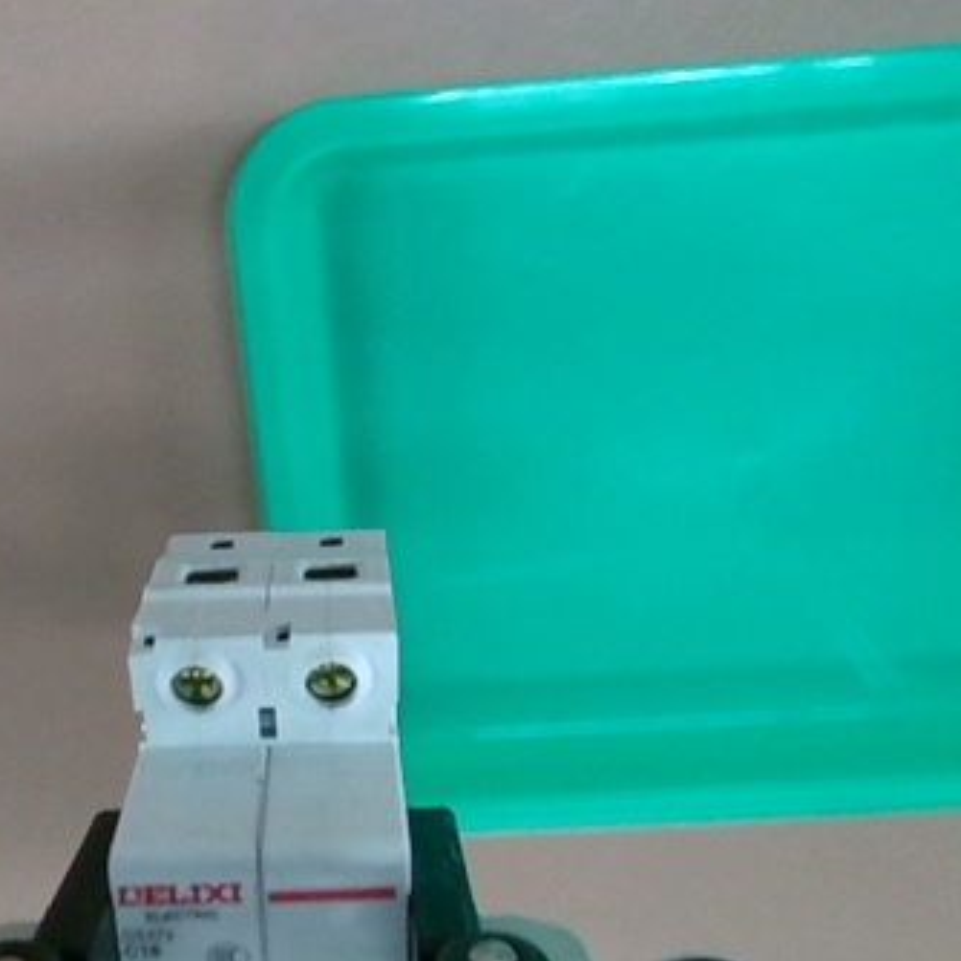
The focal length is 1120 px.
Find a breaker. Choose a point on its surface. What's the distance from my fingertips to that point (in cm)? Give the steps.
Where the fingertips would meet: at (272, 867), depth ≈ 16.4 cm
Breaker: at (260, 861), depth ≈ 13.1 cm
Forward = object depth - fingertip depth = 13.1 - 16.4 = -3.3 cm
Right of the fingertips ≈ 0.1 cm
Down from the fingertips ≈ -1.3 cm
Total distance = √(forward² + right² + down²) = √((-3.3)² + 0.1² + (-1.3)²) = 3.5 cm
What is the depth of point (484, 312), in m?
0.369
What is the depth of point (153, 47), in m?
0.342
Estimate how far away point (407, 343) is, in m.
0.374
